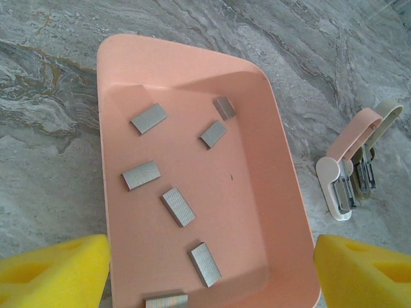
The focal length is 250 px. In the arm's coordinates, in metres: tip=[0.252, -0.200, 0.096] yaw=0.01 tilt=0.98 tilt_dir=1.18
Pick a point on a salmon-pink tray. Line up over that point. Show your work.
Salmon-pink tray: at (283, 166)
Going straight down, the gripper lands at: (148, 255)
Error right in the picture ≈ 0.087 m
Error up in the picture ≈ 0.063 m
Picture right, in the arm's axes = (cos(yaw), sin(yaw)) = (cos(0.01), sin(0.01)) = (1.000, 0.010)
Picture up, in the arm's axes = (-sin(yaw), cos(yaw)) = (-0.010, 1.000)
Move = error right · picture right + error up · picture up = 0.087 · (1.000, 0.010) + 0.063 · (-0.010, 1.000) = (0.086, 0.064) m
New position = tip + move = (0.252, -0.200) + (0.086, 0.064) = (0.338, -0.136) m
Length of the move = √(0.086² + 0.064²) = 0.107 m
Lined up to begin with (within 0.02 m)? 0.107 ≥ 0.02, so no
